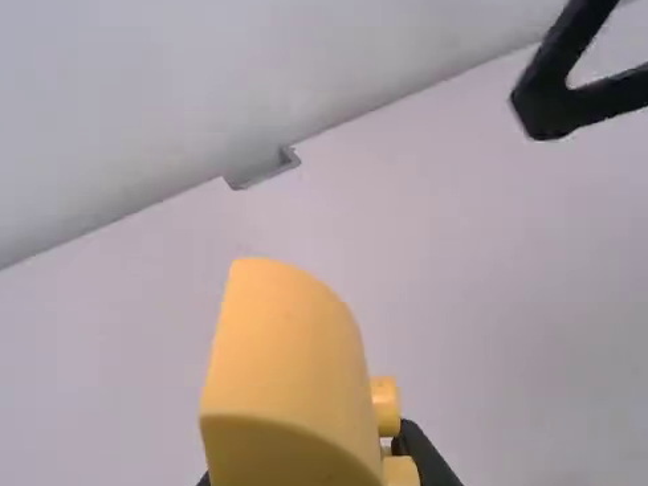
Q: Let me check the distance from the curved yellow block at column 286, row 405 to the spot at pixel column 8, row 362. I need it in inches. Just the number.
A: 14.0
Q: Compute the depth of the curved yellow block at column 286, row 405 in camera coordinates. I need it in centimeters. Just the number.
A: 6.0
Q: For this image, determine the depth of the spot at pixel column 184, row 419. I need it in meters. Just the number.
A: 0.296
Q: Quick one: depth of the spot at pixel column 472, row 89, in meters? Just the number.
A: 0.507
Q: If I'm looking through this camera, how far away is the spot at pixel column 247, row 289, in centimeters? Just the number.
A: 7.6
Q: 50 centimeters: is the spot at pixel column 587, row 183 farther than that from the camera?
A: no
